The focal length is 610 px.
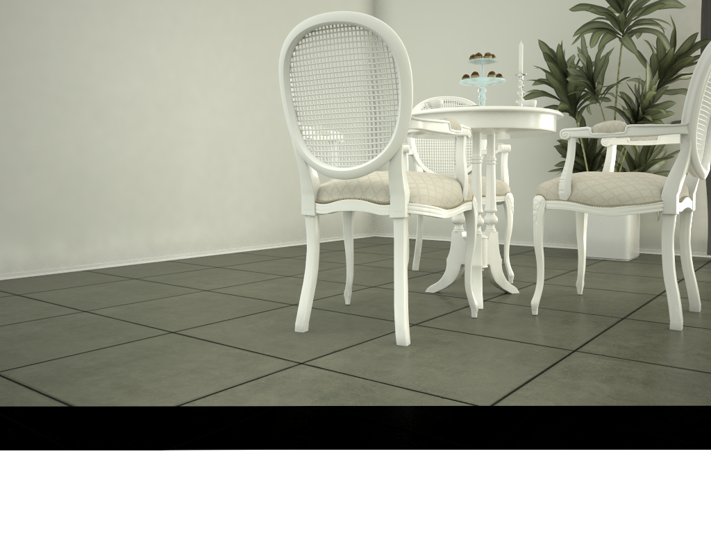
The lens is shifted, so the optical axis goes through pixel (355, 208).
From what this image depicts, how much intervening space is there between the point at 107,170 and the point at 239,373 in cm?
258

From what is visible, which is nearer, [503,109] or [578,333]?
[578,333]

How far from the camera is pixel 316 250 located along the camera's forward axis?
2.17m

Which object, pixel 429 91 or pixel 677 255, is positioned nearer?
pixel 677 255

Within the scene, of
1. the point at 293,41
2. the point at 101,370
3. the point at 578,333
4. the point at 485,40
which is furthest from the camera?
the point at 485,40

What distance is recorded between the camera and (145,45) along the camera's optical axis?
13.2ft

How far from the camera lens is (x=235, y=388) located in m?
1.56

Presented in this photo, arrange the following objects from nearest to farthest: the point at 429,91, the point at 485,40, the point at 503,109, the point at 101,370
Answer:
the point at 101,370
the point at 503,109
the point at 485,40
the point at 429,91

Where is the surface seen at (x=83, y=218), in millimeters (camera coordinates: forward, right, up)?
(3731, -1655, -63)

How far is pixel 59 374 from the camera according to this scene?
168 cm

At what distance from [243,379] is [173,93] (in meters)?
3.02

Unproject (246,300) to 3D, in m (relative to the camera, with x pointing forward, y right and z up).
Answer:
(2.74, -0.49, -0.41)

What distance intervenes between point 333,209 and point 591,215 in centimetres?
275

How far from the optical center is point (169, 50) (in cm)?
418

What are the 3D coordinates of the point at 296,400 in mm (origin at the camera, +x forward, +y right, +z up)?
(1477, -143, -463)

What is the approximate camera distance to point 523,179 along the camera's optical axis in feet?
16.9

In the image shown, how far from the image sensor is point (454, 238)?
2.85 m

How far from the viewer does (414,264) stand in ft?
12.1

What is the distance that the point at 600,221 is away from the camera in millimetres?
4213

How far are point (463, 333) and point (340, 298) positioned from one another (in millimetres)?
785

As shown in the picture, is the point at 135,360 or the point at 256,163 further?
the point at 256,163

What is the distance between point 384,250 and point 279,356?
301 cm

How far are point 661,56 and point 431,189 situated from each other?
9.36ft
